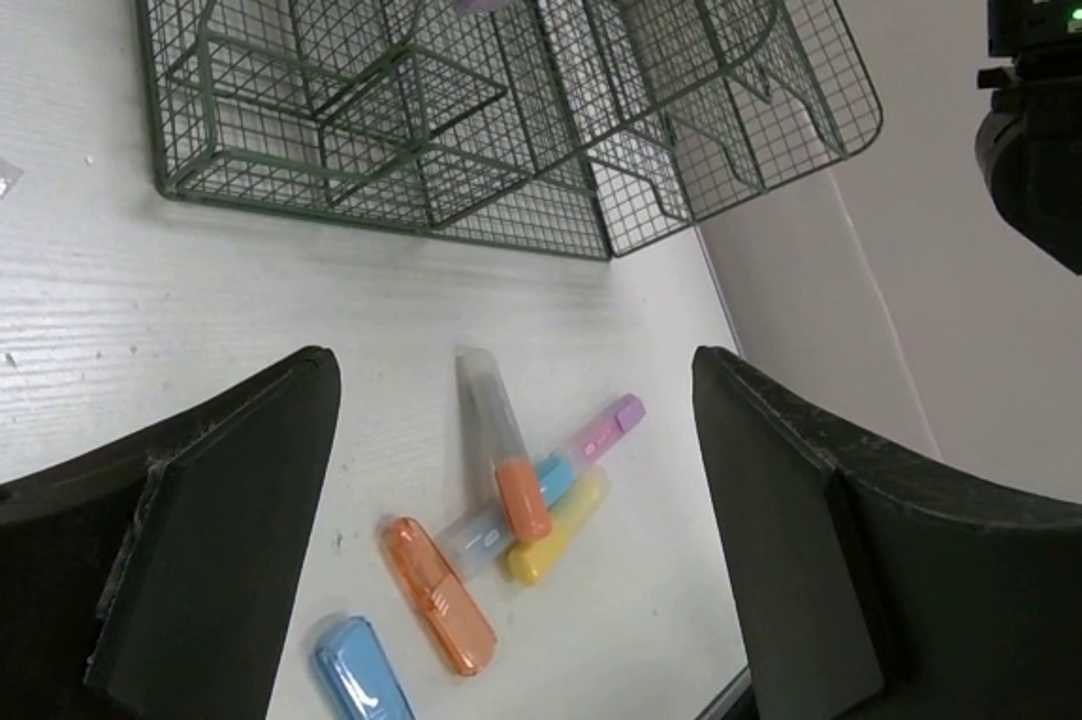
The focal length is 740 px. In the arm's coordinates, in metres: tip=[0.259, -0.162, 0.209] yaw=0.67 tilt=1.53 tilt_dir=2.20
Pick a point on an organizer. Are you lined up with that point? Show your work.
Organizer: at (286, 34)
Where the gripper would land if it went straight down: (88, 551)
Gap right in the image: about 0.007 m
Gap up in the image: about 0.297 m
Image right, in the arm's axes = (cos(yaw), sin(yaw)) = (cos(0.67), sin(0.67)) = (0.784, 0.621)
Image up, in the arm's axes = (-sin(yaw), cos(yaw)) = (-0.621, 0.784)
Move = gap right * image right + gap up * image up = 0.007 * (0.784, 0.621) + 0.297 * (-0.621, 0.784) = (-0.179, 0.237) m
New position = tip + move = (0.259, -0.162) + (-0.179, 0.237) = (0.080, 0.075) m
Distance to move = sqrt((-0.179)^2 + 0.237^2) = 0.297 m
Lined up (within 0.02 m)? 0.297 >= 0.02, so no
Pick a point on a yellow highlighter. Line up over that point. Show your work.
Yellow highlighter: at (529, 561)
Where the gripper would land if it went straight down: (88, 551)
Gap right in the image: about 0.223 m
Gap up in the image: about 0.039 m
Image right, in the arm's axes = (cos(yaw), sin(yaw)) = (cos(0.67), sin(0.67)) = (0.784, 0.621)
Image up, in the arm's axes = (-sin(yaw), cos(yaw)) = (-0.621, 0.784)
Move = gap right * image right + gap up * image up = 0.223 * (0.784, 0.621) + 0.039 * (-0.621, 0.784) = (0.151, 0.169) m
New position = tip + move = (0.259, -0.162) + (0.151, 0.169) = (0.410, 0.007) m
Distance to move = sqrt(0.151^2 + 0.169^2) = 0.227 m
Lined up before the move (within 0.02 m)? 0.227 >= 0.02, so no
